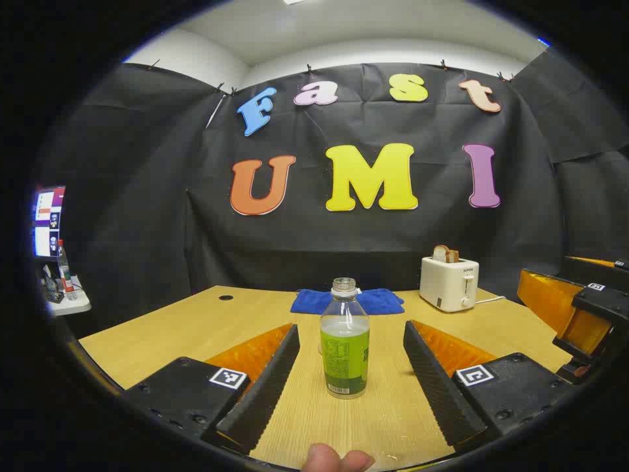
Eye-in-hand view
Q: Distance of the folded blue cloth at <380, 303> relative to the wooden table at <192, 328>?
A: About 52.6 centimeters apart.
Q: Who's closer to the camera, the folded blue cloth at <380, 303> or the wooden table at <192, 328>?
A: It's the wooden table.
Q: How far does the white toaster at <449, 283> sit from the spot at pixel <177, 177>?
A: About 115.3 centimeters.
Q: the camera and the white toaster at <449, 283> less than 60 centimeters apart? (yes/no)
A: Yes
Q: Range to the spot at pixel <315, 249>?
A: Close to 71.6 centimeters.
